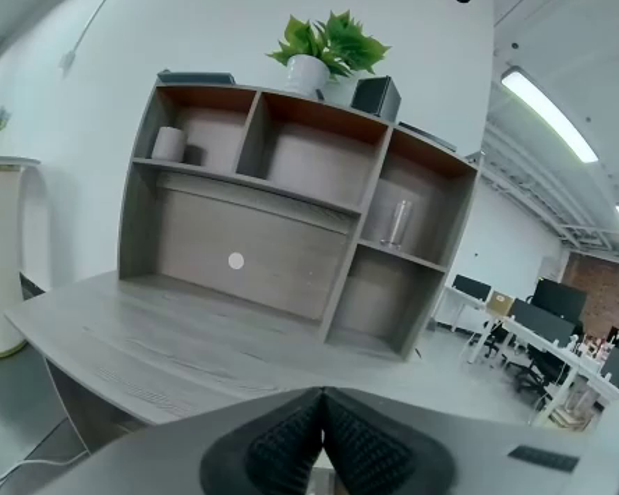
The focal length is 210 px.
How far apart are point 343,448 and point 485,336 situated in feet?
10.07

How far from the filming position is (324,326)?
0.50 meters

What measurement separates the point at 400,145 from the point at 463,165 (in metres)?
0.17

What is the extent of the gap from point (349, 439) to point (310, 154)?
628 mm

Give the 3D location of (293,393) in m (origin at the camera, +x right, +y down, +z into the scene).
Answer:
(-0.009, 0.072, 0.088)

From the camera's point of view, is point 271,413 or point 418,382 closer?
point 271,413

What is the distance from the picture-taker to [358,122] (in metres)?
0.47

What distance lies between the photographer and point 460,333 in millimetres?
3093

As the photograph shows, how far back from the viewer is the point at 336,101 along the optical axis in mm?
575

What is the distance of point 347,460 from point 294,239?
56.4 cm

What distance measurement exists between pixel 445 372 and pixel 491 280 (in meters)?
2.42

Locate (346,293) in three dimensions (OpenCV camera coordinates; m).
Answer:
(0.112, 0.138, 0.619)

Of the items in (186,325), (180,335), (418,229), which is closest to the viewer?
(180,335)

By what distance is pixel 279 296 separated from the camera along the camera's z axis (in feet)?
2.07

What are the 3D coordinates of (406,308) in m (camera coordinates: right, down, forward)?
(0.299, 0.183, 0.587)

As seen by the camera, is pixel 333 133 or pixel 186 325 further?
pixel 333 133

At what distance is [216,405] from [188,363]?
0.343 feet

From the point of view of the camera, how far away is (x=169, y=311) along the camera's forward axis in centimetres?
44.0

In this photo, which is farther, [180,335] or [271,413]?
[180,335]

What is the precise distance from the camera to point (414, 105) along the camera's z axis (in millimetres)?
558

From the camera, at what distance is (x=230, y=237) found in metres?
0.62

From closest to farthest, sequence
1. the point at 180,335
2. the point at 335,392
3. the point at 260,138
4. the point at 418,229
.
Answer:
the point at 335,392 → the point at 180,335 → the point at 260,138 → the point at 418,229

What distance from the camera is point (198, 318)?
45.2 centimetres
